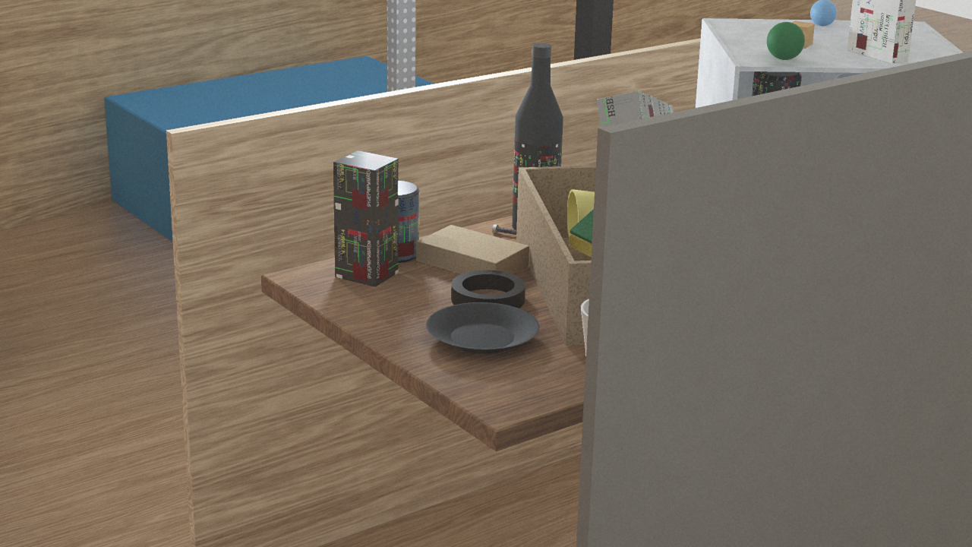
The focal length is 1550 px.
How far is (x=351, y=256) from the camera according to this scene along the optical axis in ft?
7.47

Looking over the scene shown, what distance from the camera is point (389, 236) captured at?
7.483 ft

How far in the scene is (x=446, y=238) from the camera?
2.37 m

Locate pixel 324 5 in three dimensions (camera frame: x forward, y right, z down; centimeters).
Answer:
(499.8, -52.1, -86.4)

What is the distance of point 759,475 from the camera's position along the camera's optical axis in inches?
74.83

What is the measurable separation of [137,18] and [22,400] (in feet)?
4.88

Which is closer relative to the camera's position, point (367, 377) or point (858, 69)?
point (858, 69)

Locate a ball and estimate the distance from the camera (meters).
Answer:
[823,12], 2.517 meters

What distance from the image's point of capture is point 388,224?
89.36 inches

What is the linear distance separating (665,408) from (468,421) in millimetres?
283

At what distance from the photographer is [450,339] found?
2.10 m

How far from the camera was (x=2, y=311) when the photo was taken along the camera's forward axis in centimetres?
385.6

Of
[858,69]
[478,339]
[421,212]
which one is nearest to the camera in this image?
[478,339]

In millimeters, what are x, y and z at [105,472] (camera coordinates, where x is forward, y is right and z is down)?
(3133, -769, 403)

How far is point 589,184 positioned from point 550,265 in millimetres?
295

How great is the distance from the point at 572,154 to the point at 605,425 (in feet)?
4.34

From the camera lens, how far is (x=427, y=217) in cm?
280.2

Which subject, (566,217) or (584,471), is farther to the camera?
(566,217)
